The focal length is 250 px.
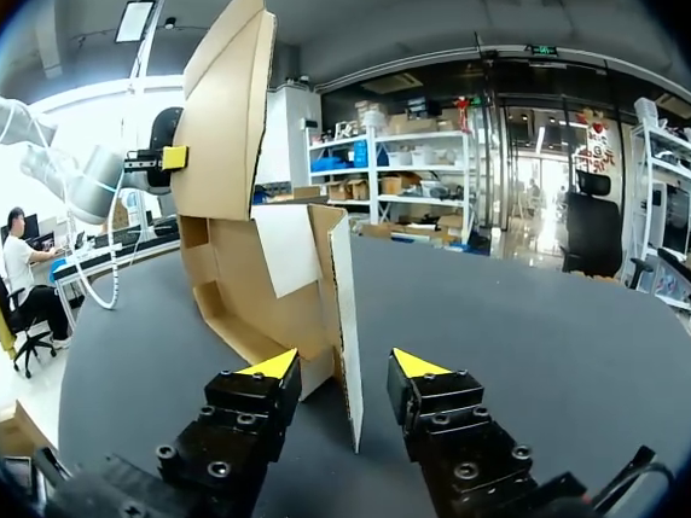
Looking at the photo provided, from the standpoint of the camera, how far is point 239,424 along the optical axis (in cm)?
6.1

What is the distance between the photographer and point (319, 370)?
175 millimetres

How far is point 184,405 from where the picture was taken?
149 mm

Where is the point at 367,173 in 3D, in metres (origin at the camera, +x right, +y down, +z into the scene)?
(0.283, -1.096, 3.120)

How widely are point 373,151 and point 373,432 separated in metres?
3.08

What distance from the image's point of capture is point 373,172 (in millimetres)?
2938

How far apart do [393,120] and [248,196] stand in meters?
2.96

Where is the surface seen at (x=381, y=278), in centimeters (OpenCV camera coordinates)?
(5.6, 3.0, 40.0)

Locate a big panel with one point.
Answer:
(226, 106)

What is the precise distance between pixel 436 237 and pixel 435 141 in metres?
1.05

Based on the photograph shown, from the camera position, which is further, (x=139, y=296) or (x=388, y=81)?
(x=388, y=81)

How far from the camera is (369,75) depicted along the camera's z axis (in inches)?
117.64

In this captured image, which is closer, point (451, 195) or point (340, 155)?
point (451, 195)

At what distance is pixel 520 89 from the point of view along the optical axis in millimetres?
2617

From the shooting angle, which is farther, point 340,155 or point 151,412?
point 340,155

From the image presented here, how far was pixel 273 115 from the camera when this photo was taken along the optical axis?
3459mm

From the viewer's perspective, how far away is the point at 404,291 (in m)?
0.35

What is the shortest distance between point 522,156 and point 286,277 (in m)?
4.79
